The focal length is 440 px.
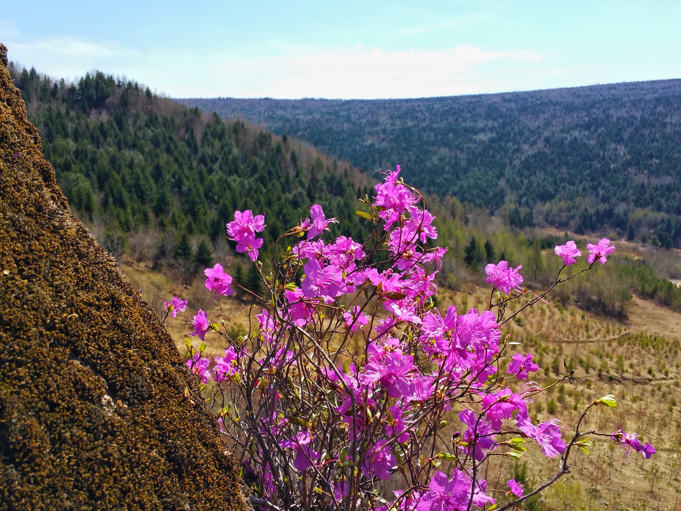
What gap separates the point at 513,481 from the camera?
1.78m

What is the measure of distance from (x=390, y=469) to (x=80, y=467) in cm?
86

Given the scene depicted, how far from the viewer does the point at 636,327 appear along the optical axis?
87.2 ft

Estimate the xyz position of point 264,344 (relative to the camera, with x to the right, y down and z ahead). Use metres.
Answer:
(-0.37, 0.43, 2.15)

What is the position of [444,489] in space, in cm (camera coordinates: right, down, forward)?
(28, 63, 119)

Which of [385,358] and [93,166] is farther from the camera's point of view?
[93,166]

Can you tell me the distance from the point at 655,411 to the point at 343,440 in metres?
15.9

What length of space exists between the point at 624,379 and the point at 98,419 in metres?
19.8

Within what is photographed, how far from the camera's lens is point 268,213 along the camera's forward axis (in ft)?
93.9

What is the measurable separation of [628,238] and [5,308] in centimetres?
8625

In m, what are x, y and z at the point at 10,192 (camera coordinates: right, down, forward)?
(-0.79, -0.15, 1.06)

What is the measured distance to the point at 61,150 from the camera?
32406 millimetres

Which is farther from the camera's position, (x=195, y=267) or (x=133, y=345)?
(x=195, y=267)

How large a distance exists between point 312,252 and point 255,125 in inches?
2312

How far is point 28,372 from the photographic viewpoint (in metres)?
0.92

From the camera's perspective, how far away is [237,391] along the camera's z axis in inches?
218

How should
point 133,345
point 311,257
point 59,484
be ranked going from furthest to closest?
point 311,257, point 133,345, point 59,484

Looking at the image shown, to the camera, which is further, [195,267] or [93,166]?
[93,166]

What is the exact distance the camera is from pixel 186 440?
1.18m

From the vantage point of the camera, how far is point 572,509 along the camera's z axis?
24.0ft

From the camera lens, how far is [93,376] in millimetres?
1022

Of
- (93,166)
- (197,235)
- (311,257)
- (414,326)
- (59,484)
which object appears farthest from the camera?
(93,166)

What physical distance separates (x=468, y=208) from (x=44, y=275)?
6063 centimetres
